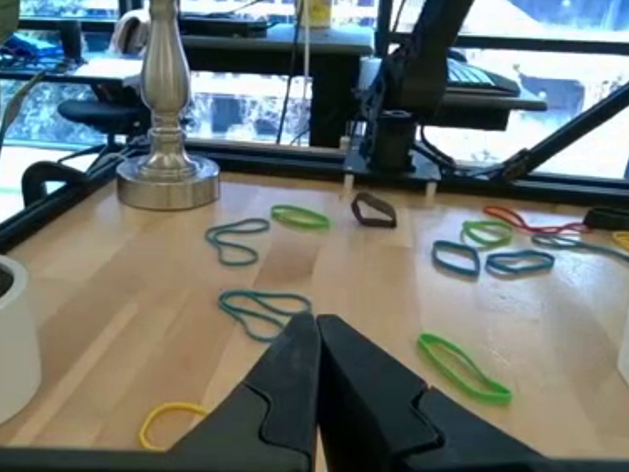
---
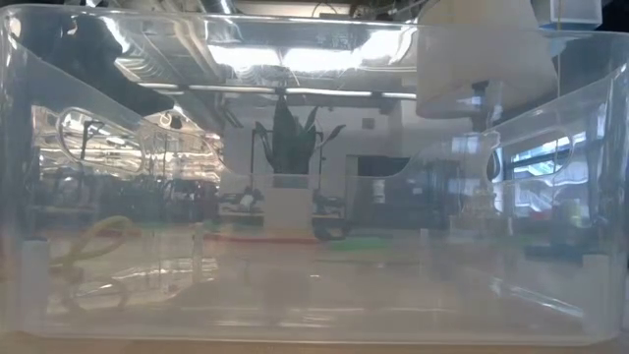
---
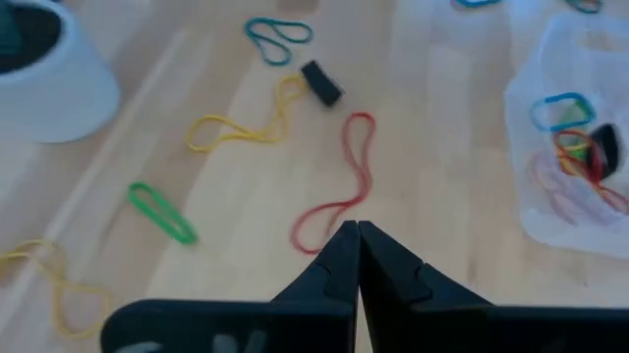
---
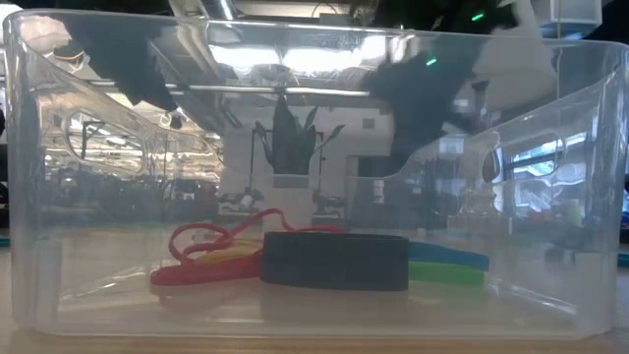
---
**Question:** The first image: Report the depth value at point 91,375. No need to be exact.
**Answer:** Approx. 34cm

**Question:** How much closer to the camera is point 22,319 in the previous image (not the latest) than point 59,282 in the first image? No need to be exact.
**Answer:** 22cm

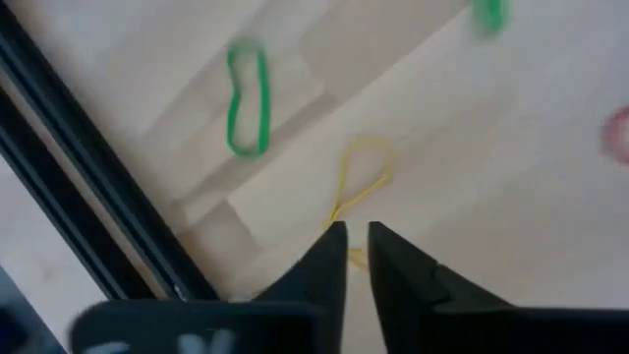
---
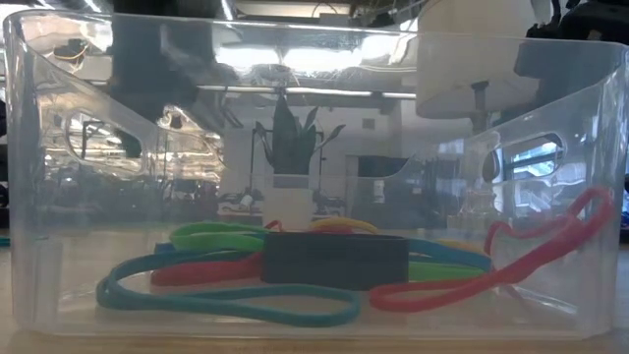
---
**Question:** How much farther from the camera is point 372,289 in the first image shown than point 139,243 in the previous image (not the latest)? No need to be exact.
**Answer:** 24cm

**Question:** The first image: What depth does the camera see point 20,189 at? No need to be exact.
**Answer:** Approx. 59cm

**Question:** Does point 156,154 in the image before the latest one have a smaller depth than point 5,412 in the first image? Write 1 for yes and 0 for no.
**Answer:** 1

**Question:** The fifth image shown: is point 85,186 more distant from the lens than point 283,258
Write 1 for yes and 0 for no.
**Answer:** 1

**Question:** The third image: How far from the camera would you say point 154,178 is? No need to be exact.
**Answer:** Approx. 27cm

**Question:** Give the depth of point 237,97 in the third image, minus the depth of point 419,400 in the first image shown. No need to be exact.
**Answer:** 24cm

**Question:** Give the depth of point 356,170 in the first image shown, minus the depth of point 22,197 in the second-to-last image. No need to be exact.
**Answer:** 45cm

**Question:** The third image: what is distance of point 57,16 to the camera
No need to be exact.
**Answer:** Approx. 25cm

